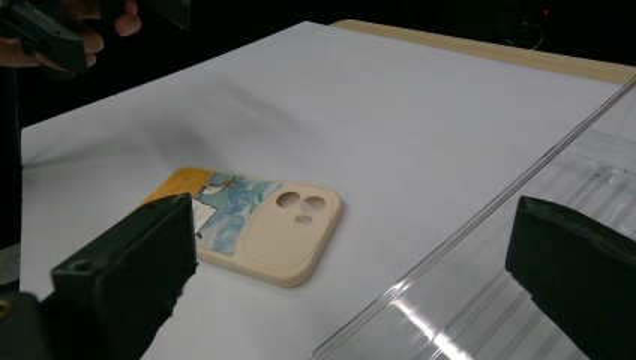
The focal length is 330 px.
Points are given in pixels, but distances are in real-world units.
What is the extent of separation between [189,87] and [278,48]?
0.15 metres

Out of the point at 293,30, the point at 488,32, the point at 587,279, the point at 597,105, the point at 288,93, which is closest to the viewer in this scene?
the point at 587,279

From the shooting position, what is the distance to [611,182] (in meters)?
0.21

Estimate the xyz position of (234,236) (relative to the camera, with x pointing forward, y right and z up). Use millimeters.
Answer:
(227, -58, -39)

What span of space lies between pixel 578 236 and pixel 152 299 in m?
0.09

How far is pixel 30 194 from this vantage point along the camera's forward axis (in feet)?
1.11

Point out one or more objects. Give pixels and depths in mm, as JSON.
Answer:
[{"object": "phone case", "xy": [255, 221], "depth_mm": 235}, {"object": "tray", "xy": [477, 276], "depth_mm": 183}]

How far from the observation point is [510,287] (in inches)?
6.88

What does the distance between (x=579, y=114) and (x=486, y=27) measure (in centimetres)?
134.1

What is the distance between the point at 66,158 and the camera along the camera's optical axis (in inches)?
15.02

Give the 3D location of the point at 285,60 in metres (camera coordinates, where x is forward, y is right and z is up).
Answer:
(0.479, -0.047, 0.175)

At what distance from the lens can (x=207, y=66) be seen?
1.726 feet

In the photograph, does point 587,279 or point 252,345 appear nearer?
point 587,279

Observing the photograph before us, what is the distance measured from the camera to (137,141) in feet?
1.25

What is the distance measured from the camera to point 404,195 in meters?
0.24

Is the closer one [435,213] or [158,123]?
[435,213]

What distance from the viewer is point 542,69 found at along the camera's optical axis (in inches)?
13.38

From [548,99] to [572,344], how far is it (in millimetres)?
224
